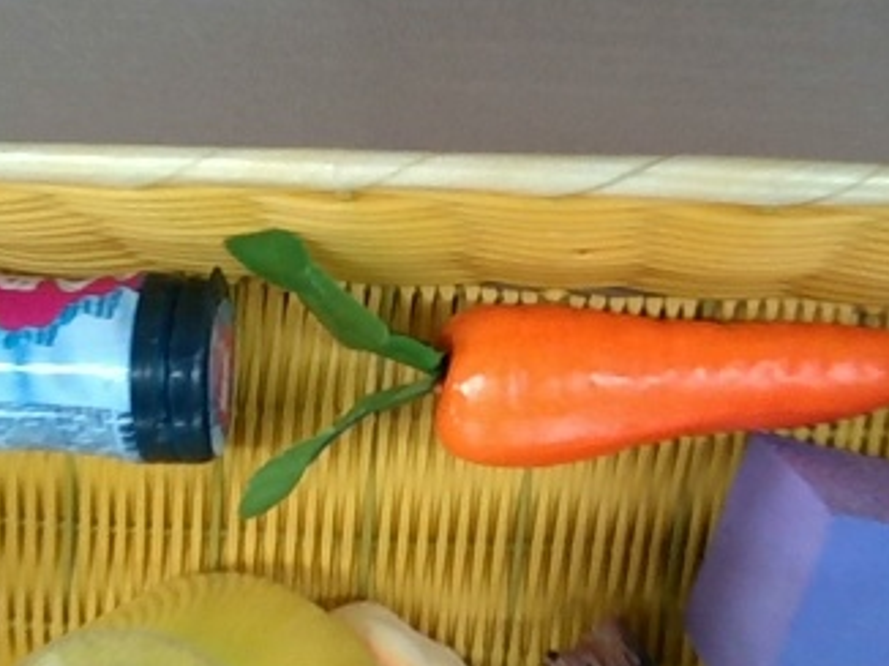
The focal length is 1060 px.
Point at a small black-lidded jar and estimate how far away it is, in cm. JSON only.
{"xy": [61, 367], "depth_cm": 24.9}
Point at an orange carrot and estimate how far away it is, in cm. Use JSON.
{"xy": [702, 383], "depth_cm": 26.4}
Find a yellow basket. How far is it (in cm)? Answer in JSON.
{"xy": [347, 178], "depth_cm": 22.0}
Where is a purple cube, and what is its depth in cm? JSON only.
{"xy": [868, 607], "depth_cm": 24.7}
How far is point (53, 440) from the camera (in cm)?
25.9
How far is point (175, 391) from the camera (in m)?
0.254
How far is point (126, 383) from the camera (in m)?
0.250
